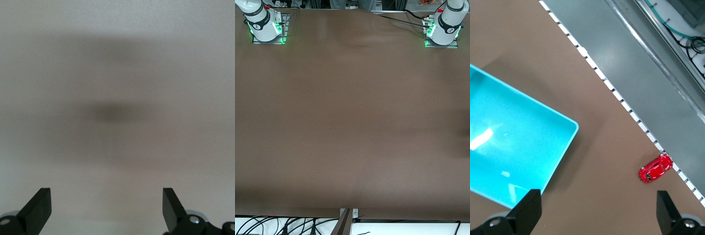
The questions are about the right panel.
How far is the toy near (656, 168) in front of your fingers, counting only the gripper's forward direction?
Approx. 0.383 m.
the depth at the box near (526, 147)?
I'd estimate 0.537 m.
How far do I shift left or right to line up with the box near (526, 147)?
0.224 m to the left, roughly.
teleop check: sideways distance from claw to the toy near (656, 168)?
From here, 0.134 m to the right.
